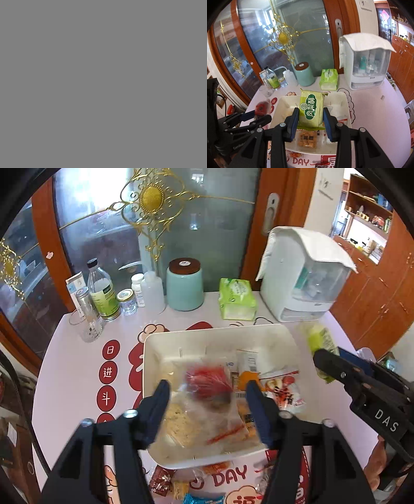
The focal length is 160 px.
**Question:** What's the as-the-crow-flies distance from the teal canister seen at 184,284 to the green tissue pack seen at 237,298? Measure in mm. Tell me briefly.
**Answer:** Somewhere around 145 millimeters.

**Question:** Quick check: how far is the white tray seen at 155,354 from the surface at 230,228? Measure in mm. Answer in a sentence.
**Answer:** I get 422 millimeters.

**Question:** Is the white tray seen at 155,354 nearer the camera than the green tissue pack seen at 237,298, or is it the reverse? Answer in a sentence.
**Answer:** The white tray sits closer.

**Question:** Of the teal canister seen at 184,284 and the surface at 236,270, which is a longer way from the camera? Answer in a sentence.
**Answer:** The surface at 236,270 is the farther one.

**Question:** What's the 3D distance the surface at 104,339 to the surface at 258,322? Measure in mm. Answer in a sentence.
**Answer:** I get 458 millimeters.

